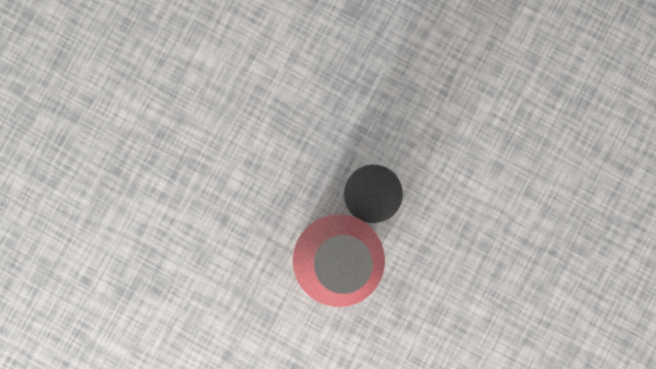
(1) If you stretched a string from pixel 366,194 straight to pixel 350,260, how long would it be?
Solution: approx. 12.8cm
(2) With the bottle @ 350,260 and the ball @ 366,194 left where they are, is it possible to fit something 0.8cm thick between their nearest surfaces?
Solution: no
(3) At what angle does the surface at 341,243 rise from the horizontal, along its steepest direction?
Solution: approx. 0 deg
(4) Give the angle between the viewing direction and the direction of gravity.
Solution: approx. 5 deg
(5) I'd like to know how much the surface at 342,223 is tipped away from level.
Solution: approx. 66 deg
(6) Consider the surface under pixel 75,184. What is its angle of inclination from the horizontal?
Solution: approx. 0 deg
